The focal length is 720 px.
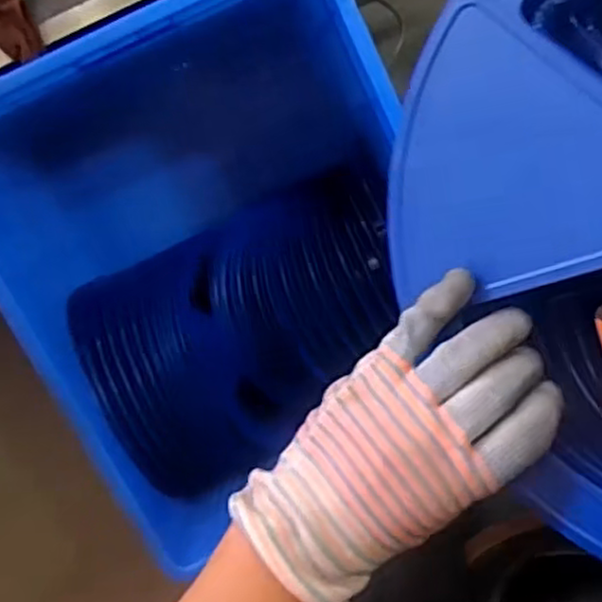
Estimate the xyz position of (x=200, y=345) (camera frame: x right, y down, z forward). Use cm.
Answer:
(-12.6, 5.5, 92.7)

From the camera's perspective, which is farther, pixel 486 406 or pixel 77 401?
pixel 77 401

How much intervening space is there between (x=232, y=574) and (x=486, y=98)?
252 millimetres

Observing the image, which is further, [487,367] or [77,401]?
[77,401]

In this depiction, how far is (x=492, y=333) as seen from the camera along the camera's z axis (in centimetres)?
33.2

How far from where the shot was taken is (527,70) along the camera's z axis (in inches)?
12.41

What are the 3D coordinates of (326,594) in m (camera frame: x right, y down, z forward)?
(0.012, 0.132, 0.329)

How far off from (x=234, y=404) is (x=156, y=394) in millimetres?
105

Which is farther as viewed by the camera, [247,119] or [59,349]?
[247,119]

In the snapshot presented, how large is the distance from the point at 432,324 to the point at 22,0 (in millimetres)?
655

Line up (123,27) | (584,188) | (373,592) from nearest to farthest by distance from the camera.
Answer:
(584,188)
(373,592)
(123,27)

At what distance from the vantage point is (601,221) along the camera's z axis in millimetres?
303

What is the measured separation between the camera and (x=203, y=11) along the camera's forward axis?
2.601 ft

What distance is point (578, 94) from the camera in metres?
0.304

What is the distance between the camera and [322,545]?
0.334 m

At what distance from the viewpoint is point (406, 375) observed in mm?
334

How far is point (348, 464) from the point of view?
32.7cm

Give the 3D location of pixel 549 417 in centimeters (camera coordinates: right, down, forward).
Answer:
(11.6, 5.4, 32.8)

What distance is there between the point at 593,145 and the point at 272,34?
0.912 m

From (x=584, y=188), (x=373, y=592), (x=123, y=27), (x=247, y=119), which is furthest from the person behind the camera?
(x=247, y=119)

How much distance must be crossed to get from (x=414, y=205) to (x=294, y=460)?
0.456 feet

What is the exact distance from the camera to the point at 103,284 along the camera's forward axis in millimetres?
912

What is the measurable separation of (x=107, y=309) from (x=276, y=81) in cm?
50.1
